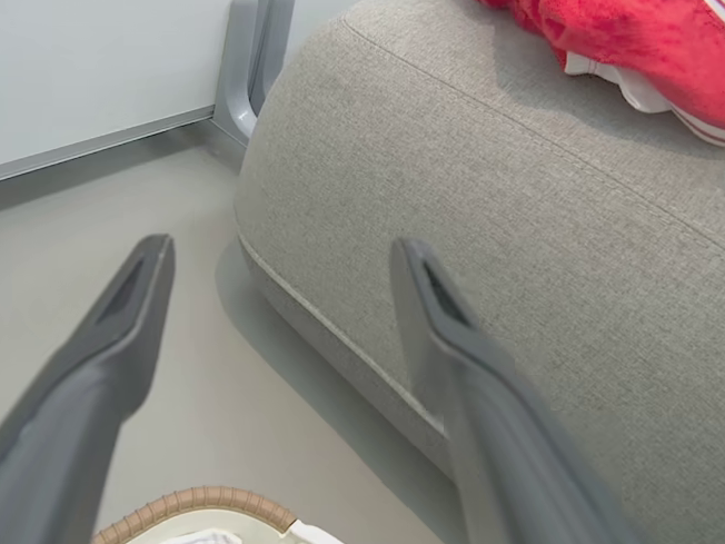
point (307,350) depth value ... 0.57 m
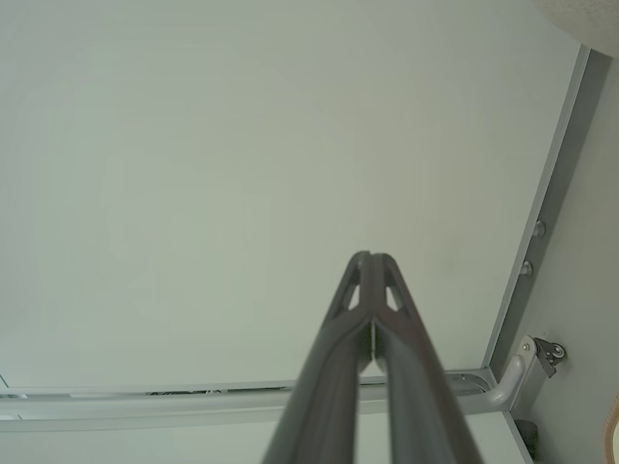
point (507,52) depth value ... 0.54 m
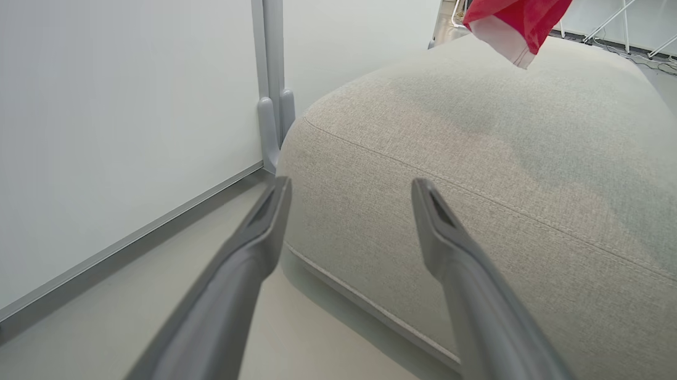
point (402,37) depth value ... 1.11 m
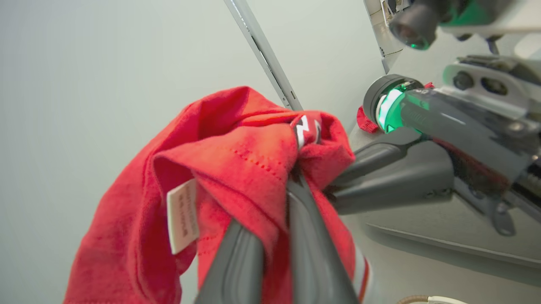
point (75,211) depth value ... 0.37 m
